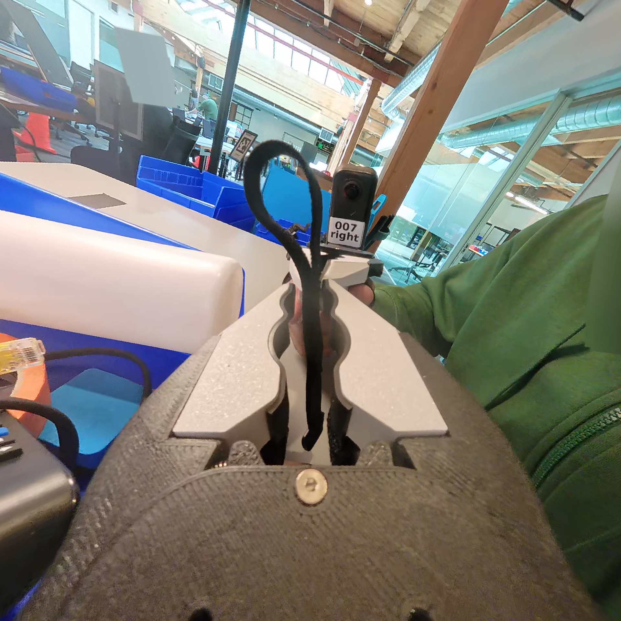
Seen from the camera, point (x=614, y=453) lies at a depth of 0.16 metres.
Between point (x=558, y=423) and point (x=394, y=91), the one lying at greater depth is point (x=394, y=91).
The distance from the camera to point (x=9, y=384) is 0.15 metres.
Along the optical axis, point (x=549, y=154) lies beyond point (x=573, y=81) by 1.58 metres.
